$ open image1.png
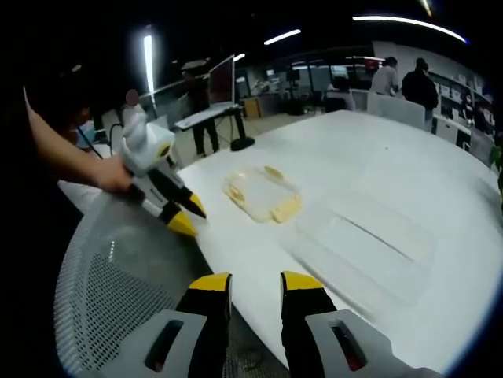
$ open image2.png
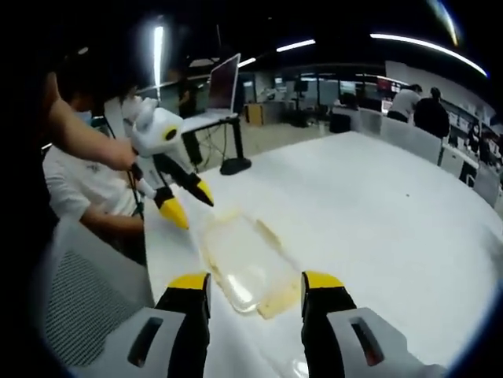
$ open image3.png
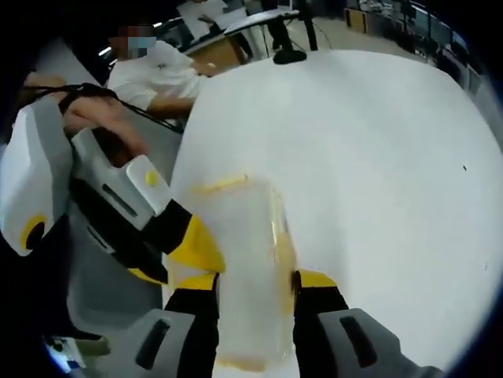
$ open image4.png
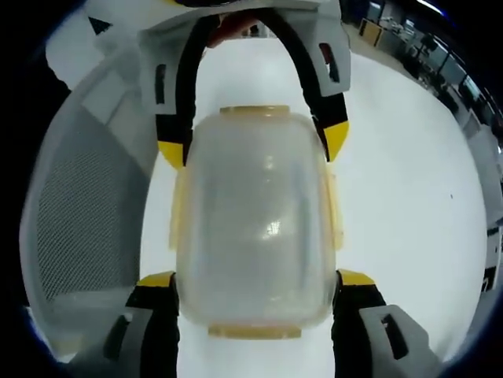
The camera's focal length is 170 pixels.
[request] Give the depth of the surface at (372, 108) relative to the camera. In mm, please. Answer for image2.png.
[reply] Roughly 2517 mm
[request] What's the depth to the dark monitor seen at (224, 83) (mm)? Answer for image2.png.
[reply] Roughly 554 mm
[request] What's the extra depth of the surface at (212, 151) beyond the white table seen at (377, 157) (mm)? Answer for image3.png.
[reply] Roughly 102 mm
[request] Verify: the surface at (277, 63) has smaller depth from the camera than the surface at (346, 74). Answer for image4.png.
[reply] No
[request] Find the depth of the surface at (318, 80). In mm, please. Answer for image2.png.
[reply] Roughly 3551 mm
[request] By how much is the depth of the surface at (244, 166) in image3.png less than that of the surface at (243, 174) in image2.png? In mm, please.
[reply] 224 mm
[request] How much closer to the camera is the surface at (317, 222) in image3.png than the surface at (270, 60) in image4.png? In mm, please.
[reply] 93 mm
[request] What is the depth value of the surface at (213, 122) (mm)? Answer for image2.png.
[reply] Roughly 536 mm
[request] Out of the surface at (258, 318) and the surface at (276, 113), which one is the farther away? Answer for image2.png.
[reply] The surface at (276, 113)
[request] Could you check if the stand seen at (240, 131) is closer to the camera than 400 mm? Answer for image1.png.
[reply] No
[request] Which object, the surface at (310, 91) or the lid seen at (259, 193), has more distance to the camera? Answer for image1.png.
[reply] The surface at (310, 91)
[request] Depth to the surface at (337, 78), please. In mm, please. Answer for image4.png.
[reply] Roughly 71 mm
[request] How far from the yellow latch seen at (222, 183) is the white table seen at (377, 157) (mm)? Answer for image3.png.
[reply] Roughly 240 mm
